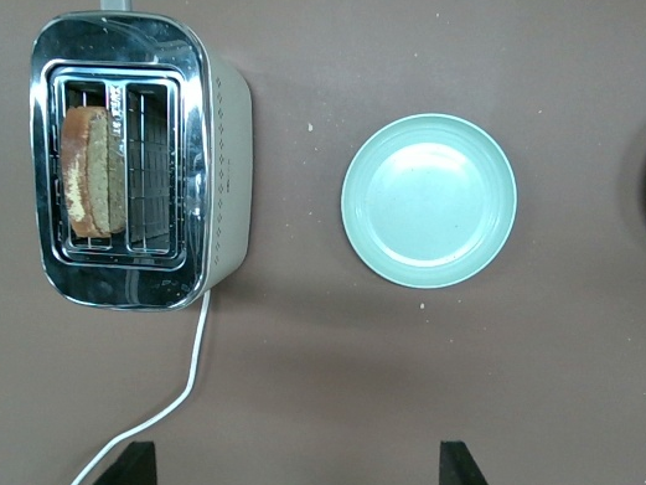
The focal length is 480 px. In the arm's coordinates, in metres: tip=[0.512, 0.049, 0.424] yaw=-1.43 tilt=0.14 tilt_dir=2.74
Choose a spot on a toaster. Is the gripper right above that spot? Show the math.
Toaster: pixel (139, 160)
Where the gripper would land: (347, 246)
Gap right in the image ≈ -0.177 m
Gap up in the image ≈ 0.106 m
Image right, in the arm's axes = (cos(yaw), sin(yaw)) = (cos(-1.43), sin(-1.43)) = (0.140, -0.990)
Image up, in the arm's axes = (-sin(yaw), cos(yaw)) = (0.990, 0.140)
Move = gap right × image right + gap up × image up = -0.177 × (0.140, -0.990) + 0.106 × (0.990, 0.140) = (0.080, 0.190) m
Goal = tip + move = (0.512, 0.049) + (0.080, 0.190) = (0.592, 0.239) m
Distance to move = √(0.080² + 0.190²) = 0.206 m
Lined up (within 0.02 m)? 0.206 ≥ 0.02, so no
